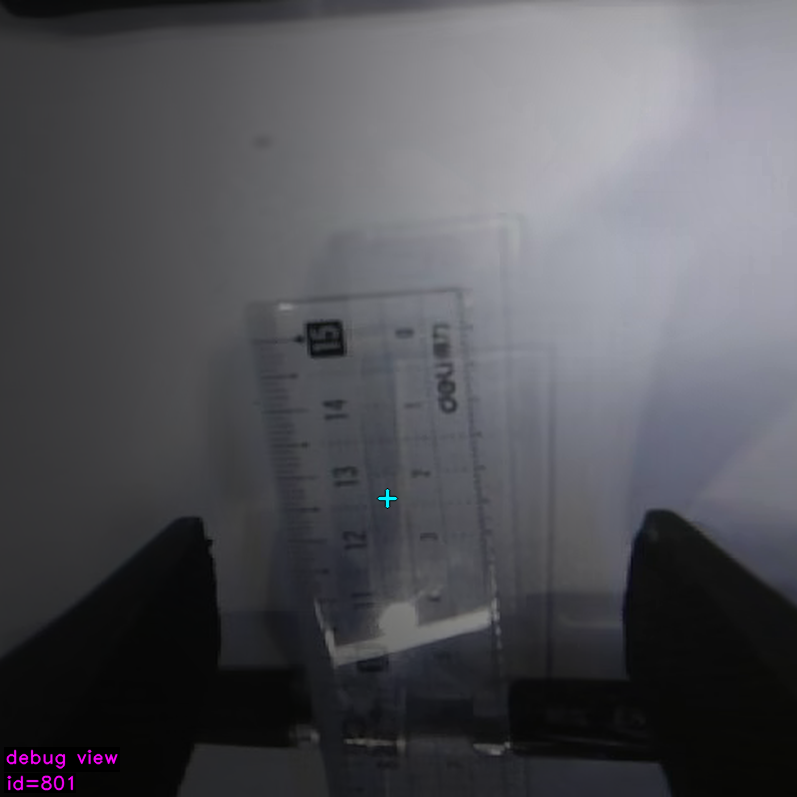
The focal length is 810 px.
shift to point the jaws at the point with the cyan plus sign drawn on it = Left by 4 millimeters and up by 10 millimeters.
